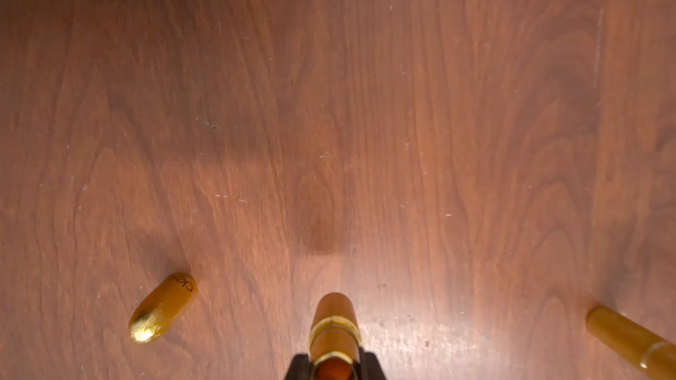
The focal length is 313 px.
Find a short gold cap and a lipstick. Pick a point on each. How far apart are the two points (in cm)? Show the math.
Short gold cap: pixel (163, 308), depth ≈ 14.8 cm
Lipstick: pixel (332, 326), depth ≈ 9.7 cm
Offset across the image ≈ 8.2 cm
Depth offset = 14.8 - 9.7 = 5.1 cm
Straight-line distance = sqrt(offset across the image^2 + depth offset^2) = sqrt(8.2^2 + 5.1^2) = 9.7 cm
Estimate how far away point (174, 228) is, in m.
0.171
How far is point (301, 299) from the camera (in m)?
0.179
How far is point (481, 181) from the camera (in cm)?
17.3
